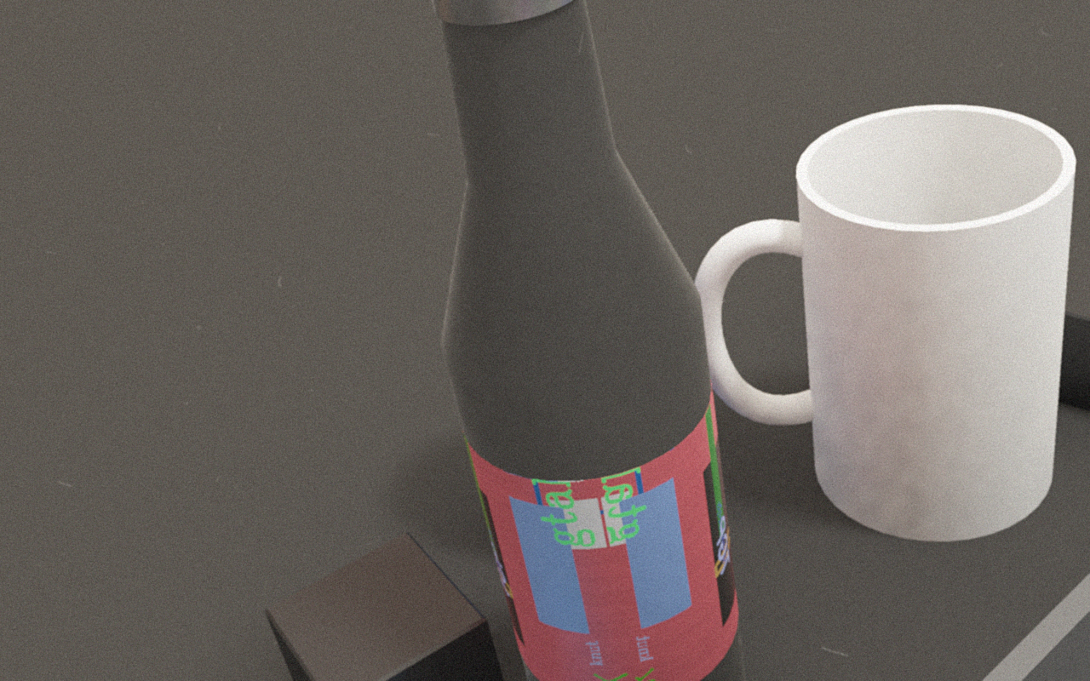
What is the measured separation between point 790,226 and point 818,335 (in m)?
0.04

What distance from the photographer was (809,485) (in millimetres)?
433

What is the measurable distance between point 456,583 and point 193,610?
3.60 inches

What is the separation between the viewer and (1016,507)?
399 mm

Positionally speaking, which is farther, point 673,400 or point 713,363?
point 713,363

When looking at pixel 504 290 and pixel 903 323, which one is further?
pixel 903 323

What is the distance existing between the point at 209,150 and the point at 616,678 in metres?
0.54

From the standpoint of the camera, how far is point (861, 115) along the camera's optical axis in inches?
25.79

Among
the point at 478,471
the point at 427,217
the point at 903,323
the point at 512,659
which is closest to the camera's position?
the point at 478,471

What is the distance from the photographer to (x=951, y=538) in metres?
0.40

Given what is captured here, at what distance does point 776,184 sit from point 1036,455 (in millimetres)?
247

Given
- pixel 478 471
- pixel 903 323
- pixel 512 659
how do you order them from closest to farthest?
1. pixel 478 471
2. pixel 903 323
3. pixel 512 659

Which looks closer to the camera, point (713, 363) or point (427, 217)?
point (713, 363)

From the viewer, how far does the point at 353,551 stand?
1.456 ft

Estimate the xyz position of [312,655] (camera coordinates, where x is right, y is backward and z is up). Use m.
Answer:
(-0.062, -0.341, -0.085)

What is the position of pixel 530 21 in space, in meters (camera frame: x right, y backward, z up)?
(-0.003, -0.236, 0.059)

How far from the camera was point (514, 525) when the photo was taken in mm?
294

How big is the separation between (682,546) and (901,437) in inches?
4.57

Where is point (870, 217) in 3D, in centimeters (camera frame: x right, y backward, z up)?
(10.7, -41.7, 4.0)

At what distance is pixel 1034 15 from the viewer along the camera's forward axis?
0.72m

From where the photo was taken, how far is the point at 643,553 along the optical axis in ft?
0.95

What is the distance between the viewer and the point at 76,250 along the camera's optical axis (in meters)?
0.68

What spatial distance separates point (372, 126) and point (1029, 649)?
0.59 meters
